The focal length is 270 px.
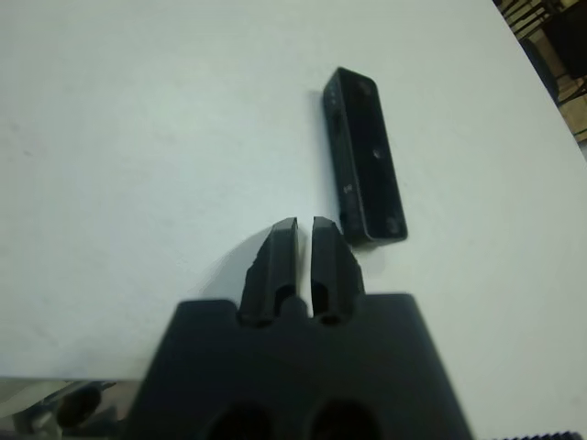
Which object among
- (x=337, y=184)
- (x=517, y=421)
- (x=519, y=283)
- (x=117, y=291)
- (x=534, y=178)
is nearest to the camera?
(x=117, y=291)

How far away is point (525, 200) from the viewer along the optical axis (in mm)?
245

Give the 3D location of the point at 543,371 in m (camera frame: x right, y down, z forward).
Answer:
(0.173, 0.098, 0.191)

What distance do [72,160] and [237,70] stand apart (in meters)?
0.08

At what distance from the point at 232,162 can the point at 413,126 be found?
134mm

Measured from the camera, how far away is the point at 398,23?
0.21 metres

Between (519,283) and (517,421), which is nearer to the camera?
(517,421)

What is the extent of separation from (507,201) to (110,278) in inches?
10.82

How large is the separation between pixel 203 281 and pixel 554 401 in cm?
25.9

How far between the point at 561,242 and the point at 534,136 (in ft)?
0.41

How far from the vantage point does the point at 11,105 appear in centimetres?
8.0

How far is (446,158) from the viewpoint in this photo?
19.4cm

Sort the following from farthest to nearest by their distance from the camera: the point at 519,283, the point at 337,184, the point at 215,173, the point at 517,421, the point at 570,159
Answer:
the point at 570,159
the point at 519,283
the point at 517,421
the point at 337,184
the point at 215,173

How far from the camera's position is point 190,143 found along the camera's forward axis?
0.345 ft

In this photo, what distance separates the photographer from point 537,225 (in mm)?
245

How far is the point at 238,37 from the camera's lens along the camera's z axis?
12.9 cm

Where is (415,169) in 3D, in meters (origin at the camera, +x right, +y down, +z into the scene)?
(0.072, -0.042, 0.173)

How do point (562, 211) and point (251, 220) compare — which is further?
point (562, 211)

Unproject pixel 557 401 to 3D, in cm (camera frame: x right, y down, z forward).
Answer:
(18.7, 12.2, 19.2)

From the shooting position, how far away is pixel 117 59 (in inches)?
3.90

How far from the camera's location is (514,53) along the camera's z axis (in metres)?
0.35

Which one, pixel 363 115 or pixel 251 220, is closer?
pixel 251 220

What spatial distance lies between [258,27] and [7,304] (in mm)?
151
